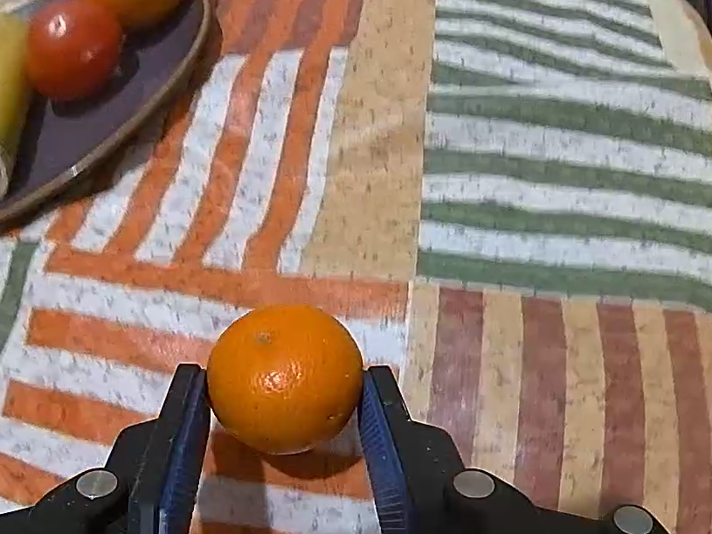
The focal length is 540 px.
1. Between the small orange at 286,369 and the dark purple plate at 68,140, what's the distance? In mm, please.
156 mm
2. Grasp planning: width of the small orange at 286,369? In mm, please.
32 mm
